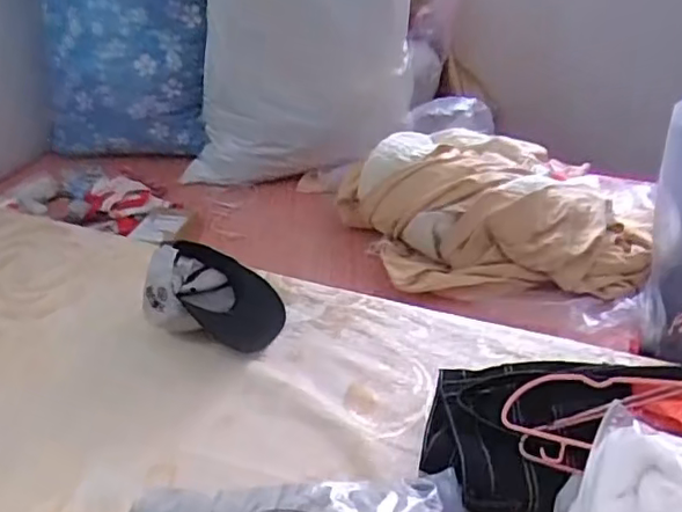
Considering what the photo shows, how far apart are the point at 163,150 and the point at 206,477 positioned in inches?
50.25

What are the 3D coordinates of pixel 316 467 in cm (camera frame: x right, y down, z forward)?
(-3.1, 26.5, 82.7)

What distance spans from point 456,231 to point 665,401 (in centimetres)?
64.3

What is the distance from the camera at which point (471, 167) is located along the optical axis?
1413mm

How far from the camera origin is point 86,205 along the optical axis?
1.584 m

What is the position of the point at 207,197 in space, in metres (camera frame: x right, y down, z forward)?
(-0.365, -0.159, 1.821)

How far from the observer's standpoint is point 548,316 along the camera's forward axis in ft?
4.134

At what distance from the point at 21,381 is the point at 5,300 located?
0.261m

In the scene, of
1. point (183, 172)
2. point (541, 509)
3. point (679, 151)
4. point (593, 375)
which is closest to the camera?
point (541, 509)

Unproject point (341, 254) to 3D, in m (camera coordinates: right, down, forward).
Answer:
(-0.001, -0.003, 1.469)

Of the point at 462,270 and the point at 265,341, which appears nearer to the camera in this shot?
the point at 265,341

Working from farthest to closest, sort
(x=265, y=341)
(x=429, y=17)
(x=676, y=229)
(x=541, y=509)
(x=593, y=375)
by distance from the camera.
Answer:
(x=429, y=17) > (x=676, y=229) > (x=265, y=341) > (x=593, y=375) > (x=541, y=509)

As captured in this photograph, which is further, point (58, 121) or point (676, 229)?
point (58, 121)

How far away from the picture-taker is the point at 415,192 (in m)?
1.412

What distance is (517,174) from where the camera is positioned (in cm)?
141.9

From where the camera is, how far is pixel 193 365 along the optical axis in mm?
994

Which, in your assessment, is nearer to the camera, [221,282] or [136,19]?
[221,282]

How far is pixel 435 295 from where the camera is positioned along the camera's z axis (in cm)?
131.8

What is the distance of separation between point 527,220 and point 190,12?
3.314 ft

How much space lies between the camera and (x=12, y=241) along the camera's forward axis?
1.255 m

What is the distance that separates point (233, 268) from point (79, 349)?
0.282m

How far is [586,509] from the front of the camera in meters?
0.636

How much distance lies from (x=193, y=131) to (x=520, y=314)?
102.3 centimetres
